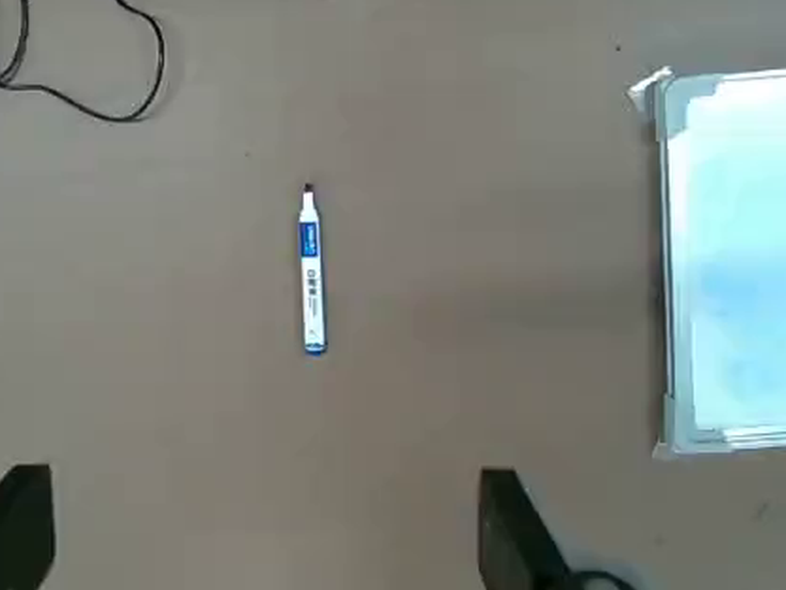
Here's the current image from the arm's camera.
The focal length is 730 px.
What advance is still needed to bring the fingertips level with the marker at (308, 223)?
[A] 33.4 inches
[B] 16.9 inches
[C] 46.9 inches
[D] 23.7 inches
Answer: B
